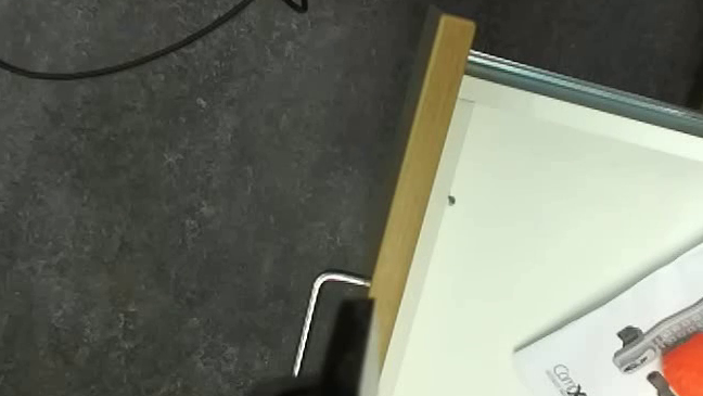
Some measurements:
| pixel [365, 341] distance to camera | 13.8 centimetres |
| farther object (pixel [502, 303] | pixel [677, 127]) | Pixel [502, 303] |
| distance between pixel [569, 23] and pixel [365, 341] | 113.1 centimetres |
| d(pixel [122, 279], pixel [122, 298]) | 3.6 centimetres |
